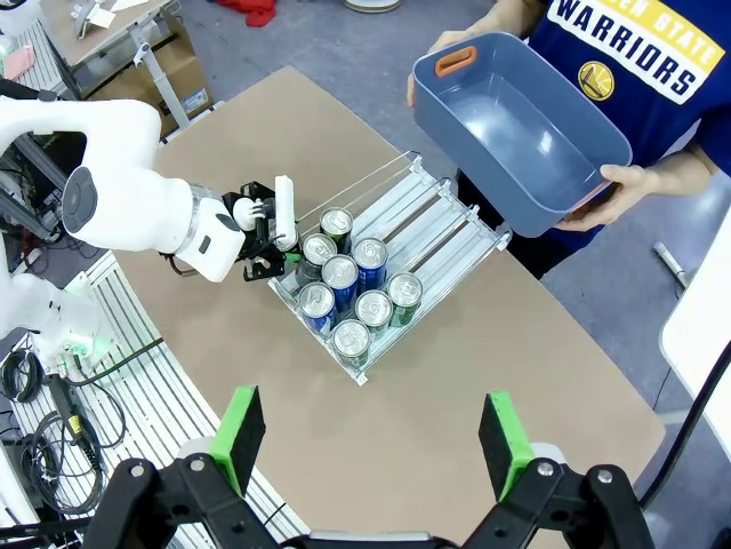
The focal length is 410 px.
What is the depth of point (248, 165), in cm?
81.5
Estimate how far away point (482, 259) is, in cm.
74.2
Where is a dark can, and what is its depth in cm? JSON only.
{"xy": [404, 286], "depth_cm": 58.0}
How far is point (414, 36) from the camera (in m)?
2.13
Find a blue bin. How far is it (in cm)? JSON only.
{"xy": [531, 142], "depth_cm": 56.1}
